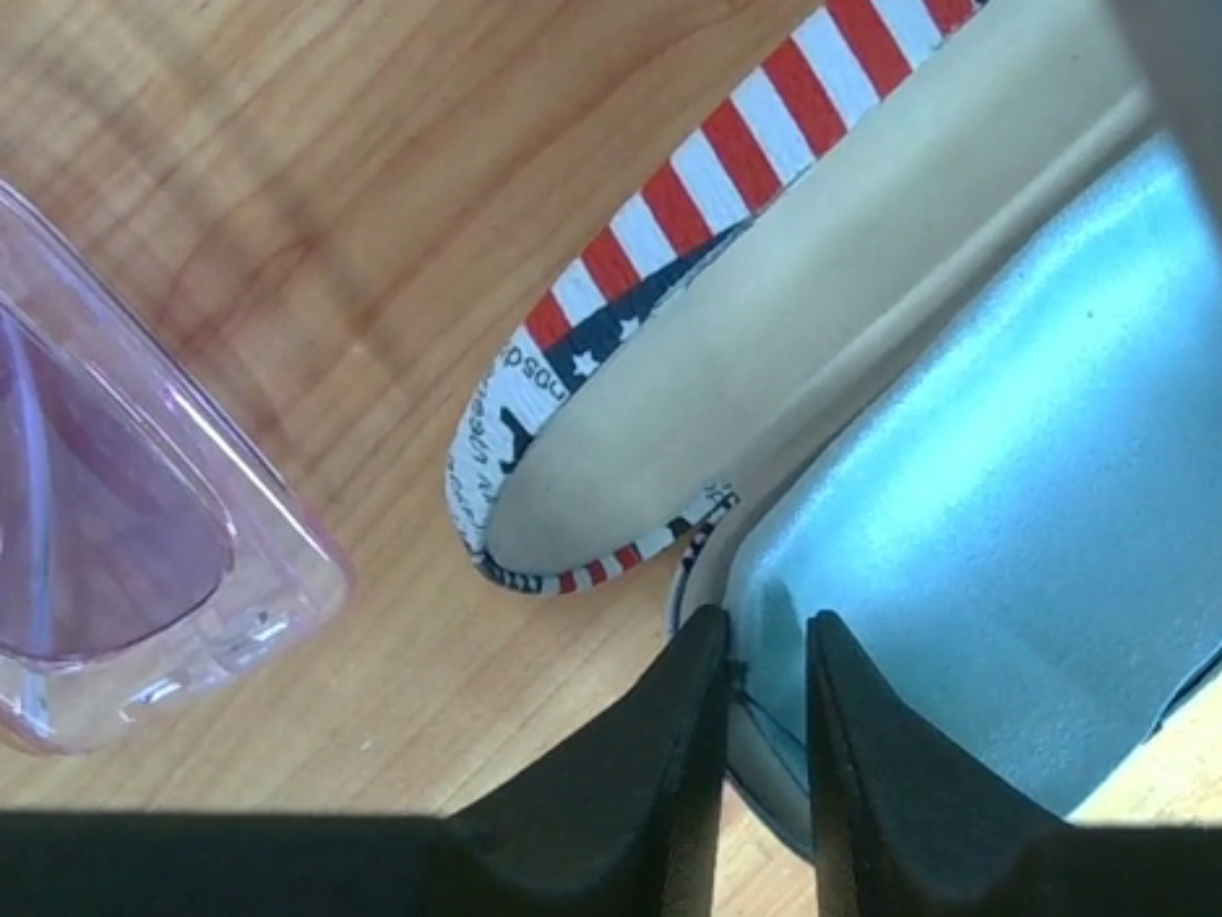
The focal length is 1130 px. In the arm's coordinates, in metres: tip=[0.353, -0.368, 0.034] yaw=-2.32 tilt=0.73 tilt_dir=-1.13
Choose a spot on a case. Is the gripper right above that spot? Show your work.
Case: at (887, 366)
Going straight down, the gripper lands at: (759, 620)
Offset right in the picture: about 0.019 m
Offset up in the picture: about 0.033 m
Picture right, in the arm's axes = (cos(yaw), sin(yaw)) = (cos(-2.32), sin(-2.32)) = (-0.681, -0.732)
Picture up, in the arm's axes = (-sin(yaw), cos(yaw)) = (0.732, -0.681)
Move = offset right * picture right + offset up * picture up = 0.019 * (-0.681, -0.732) + 0.033 * (0.732, -0.681) = (0.011, -0.036) m
Goal = tip + move = (0.353, -0.368) + (0.011, -0.036) = (0.364, -0.404) m
Distance to move = sqrt(0.011^2 + (-0.036)^2) = 0.038 m
Lined up (within 0.02 m)? 0.038 >= 0.02, so no
